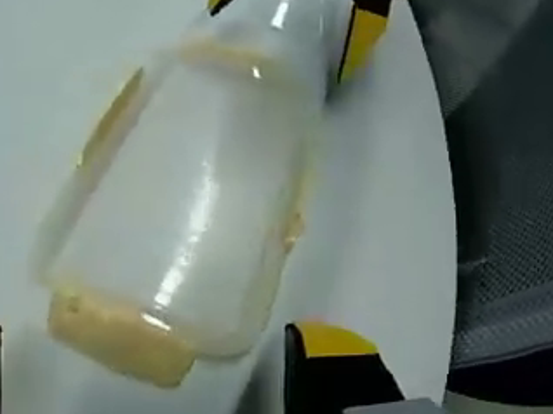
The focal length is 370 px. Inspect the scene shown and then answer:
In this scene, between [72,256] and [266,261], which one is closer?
[72,256]

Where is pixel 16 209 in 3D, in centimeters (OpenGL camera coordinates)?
(-12.3, -0.5, -14.6)

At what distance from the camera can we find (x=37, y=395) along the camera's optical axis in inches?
4.42

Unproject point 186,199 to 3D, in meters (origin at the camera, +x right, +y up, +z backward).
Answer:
(-0.044, 0.004, -0.177)

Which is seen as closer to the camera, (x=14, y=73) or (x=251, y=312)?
(x=251, y=312)

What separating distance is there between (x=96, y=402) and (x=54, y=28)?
252mm

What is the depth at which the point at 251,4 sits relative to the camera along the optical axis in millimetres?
286

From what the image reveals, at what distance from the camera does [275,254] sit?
0.578 ft

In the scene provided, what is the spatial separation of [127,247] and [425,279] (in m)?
0.16

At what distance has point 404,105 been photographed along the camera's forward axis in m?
0.27

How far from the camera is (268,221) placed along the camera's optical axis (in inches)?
7.23

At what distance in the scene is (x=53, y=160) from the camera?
0.538 ft

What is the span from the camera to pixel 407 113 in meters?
0.26

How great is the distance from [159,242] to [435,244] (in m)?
0.16

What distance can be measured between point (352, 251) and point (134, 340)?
113 millimetres

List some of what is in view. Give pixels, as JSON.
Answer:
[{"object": "clear rectangular plastic food container", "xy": [192, 200]}]

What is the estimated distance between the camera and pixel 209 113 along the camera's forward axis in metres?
0.21

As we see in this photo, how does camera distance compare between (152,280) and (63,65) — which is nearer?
(152,280)
